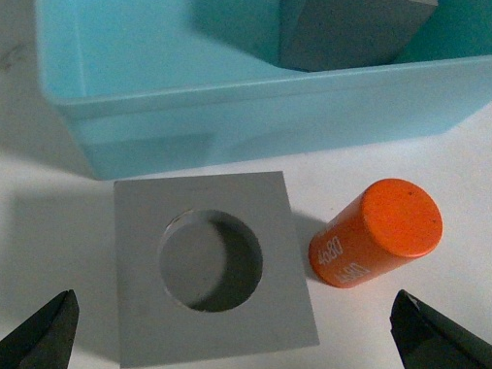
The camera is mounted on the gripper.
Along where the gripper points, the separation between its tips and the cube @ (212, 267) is 8.1 centimeters.
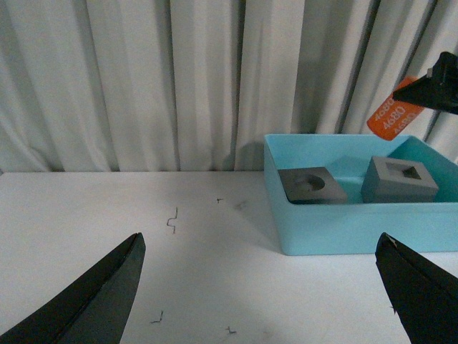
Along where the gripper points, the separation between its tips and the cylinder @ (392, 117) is 24.5 centimeters.
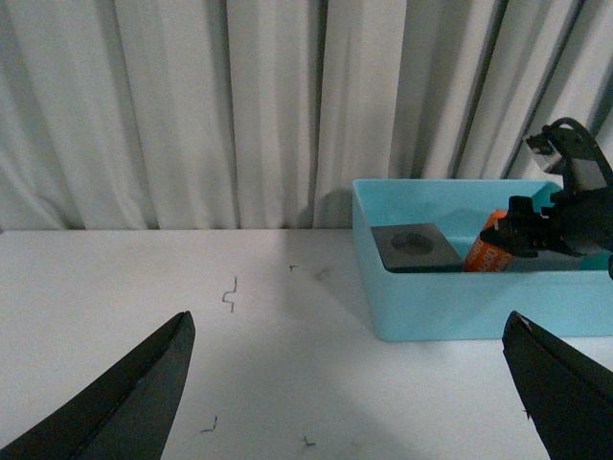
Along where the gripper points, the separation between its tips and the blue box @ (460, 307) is 23.4 centimeters.
